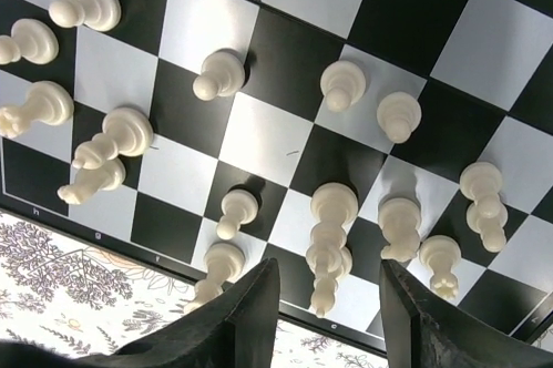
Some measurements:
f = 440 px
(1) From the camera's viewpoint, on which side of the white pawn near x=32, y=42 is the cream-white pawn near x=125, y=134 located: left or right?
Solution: Right.
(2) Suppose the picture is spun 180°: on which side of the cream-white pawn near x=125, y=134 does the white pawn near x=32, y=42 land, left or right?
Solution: Right.
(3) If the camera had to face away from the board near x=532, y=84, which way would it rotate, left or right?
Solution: Left.
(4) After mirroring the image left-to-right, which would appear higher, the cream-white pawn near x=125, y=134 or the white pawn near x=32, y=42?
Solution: The white pawn.
